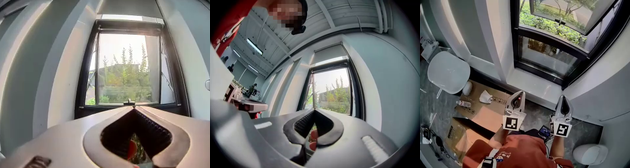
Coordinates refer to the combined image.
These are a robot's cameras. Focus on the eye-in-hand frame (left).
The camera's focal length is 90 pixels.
Q1. Is it the case that point (109, 70) is closer to the camera than point (203, 91)?
A1. No

Q2. Is it the case that point (196, 64) is closer to the camera than the pale grey rolled-down panel at (128, 6)?
A2. Yes

Q3. Is it the case that point (94, 56) is closer to the camera than point (86, 100)?
A3. No

Q4. Estimate depth: point (116, 62).
A4. ~892 mm

Q5. Tell me the distance from the viewpoint to point (169, 95).
A5. ~707 mm

Q6. Distance between the pale grey rolled-down panel at (128, 6) and point (203, 91) please
A6. ~1075 mm

